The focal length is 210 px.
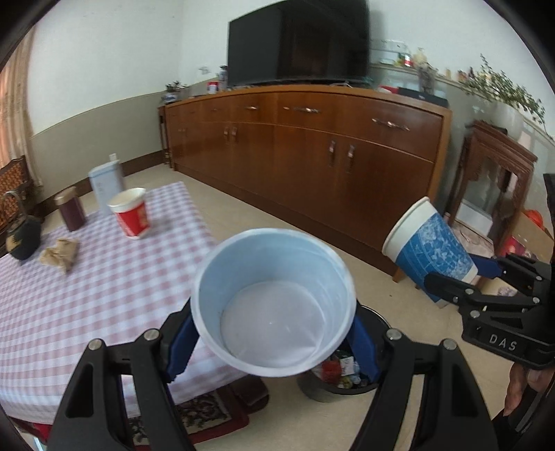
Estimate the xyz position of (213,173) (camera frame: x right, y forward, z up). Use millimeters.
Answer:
(-447, 1553, 490)

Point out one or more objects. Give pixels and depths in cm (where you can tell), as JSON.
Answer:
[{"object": "bin", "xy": [342, 378], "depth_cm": 45.7}, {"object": "tall cup", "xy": [428, 245], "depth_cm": 13.5}, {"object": "red paper cup", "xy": [130, 217], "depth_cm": 31.1}, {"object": "black kettle", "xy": [21, 236]}, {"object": "squat blue cup", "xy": [274, 305], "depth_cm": 12.6}, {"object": "white box", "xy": [106, 186], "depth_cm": 38.7}]

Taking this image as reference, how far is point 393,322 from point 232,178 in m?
1.280

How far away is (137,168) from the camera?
217.8cm

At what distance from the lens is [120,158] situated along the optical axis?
6.393 ft

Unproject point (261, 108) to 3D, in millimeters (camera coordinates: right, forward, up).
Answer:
(-53, 963, 673)

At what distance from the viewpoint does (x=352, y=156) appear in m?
0.768

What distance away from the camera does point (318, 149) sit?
867 millimetres

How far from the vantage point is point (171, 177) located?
1.935m

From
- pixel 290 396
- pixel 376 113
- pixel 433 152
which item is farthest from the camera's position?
pixel 376 113

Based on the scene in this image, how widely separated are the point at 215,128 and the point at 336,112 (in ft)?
2.987

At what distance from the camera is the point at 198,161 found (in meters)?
1.645

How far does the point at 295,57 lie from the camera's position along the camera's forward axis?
3.024 feet

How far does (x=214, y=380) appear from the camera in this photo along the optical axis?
188 millimetres

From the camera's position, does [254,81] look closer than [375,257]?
No

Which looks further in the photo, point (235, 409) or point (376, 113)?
point (376, 113)

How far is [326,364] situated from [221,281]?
1.609 feet

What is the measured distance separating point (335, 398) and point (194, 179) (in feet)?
6.343
